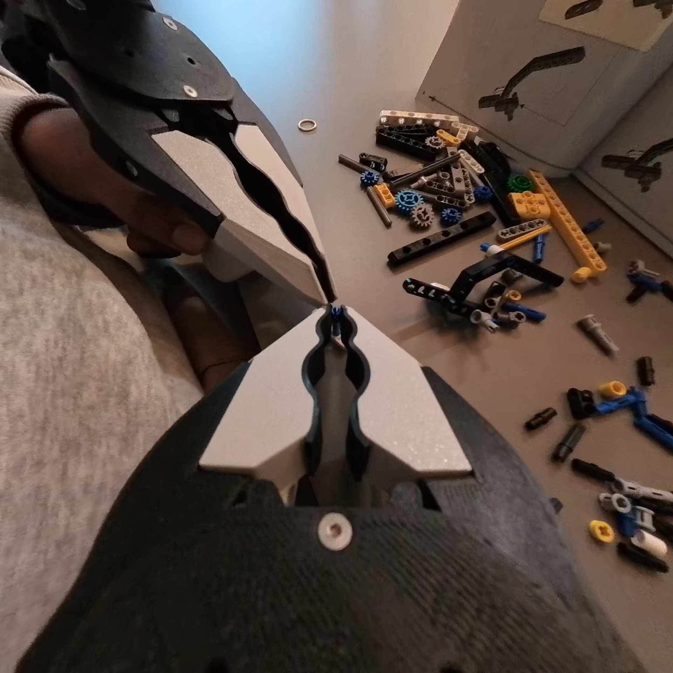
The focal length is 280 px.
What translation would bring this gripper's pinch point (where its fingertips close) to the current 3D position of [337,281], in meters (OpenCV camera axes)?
(0.001, -0.021, 0.032)

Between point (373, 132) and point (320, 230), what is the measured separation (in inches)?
4.99

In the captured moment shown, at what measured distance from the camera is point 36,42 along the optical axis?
10.7 cm

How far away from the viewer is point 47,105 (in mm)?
155

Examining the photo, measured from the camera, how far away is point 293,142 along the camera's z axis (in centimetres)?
24.6

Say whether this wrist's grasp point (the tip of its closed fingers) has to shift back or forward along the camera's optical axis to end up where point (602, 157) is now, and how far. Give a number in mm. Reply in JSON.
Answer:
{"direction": "forward", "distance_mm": 59}

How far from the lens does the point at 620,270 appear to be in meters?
0.191

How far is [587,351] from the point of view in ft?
0.543

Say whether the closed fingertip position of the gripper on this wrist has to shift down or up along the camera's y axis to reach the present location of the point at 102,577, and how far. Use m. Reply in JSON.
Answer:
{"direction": "down", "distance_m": 0.055}

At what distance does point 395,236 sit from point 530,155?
5.14 inches

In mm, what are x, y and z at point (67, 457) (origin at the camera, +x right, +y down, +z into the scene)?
(-80, 36, 83)

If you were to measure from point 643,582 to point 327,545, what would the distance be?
0.164 meters

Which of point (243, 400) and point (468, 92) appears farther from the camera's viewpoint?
point (468, 92)

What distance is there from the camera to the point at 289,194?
0.150 meters

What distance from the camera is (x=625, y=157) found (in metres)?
0.201

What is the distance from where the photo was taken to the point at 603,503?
0.131 meters

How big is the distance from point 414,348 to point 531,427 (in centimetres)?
7.0

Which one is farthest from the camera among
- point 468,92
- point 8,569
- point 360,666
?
point 468,92

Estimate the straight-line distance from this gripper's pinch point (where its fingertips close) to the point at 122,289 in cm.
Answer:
12.1

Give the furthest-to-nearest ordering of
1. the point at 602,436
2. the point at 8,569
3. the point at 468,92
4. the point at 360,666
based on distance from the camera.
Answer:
the point at 468,92
the point at 602,436
the point at 8,569
the point at 360,666

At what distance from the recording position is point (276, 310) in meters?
0.174

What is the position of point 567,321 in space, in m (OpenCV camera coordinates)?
(0.142, -0.009, 0.174)

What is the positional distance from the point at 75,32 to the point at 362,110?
9.06 inches

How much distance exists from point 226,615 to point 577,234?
0.860ft

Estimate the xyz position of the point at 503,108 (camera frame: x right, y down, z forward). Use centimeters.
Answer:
(13.4, -18.3, 22.7)

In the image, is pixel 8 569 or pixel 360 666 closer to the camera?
pixel 360 666

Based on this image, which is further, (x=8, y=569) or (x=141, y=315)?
(x=141, y=315)
